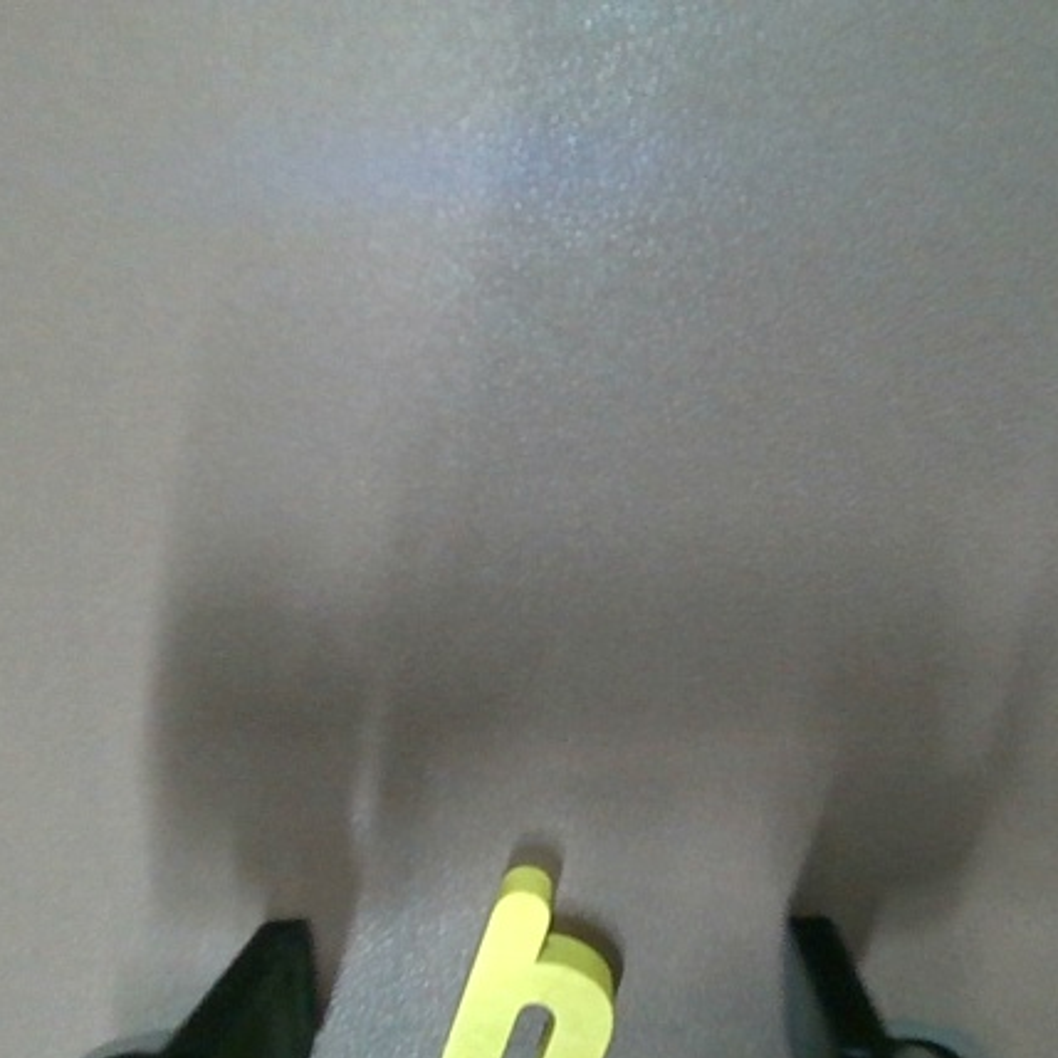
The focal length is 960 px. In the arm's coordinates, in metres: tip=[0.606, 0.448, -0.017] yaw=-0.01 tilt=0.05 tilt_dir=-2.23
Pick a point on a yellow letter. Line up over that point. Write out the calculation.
Yellow letter: at (527, 965)
Spot straight below the gripper: (550, 945)
Offset right in the image ~ -0.002 m
Offset up in the image ~ 0.009 m, ignoring height (the point only appears below the landing spot because of the viewpoint)
Image right, in the arm's axes = (cos(yaw), sin(yaw)) = (cos(-0.01), sin(-0.01)) = (1.000, -0.010)
Image up, in the arm's axes = (-sin(yaw), cos(yaw)) = (0.010, 1.000)
Move = offset right * image right + offset up * image up = -0.002 * (1.000, -0.010) + 0.009 * (0.010, 1.000) = (-0.002, 0.009) m
New position = tip + move = (0.606, 0.448) + (-0.002, 0.009) = (0.604, 0.457) m
Length of the move = sqrt((-0.002)**2 + 0.009**2) = 0.009 m
Lined up already (within 0.02 m)? 0.009 < 0.02, so yes
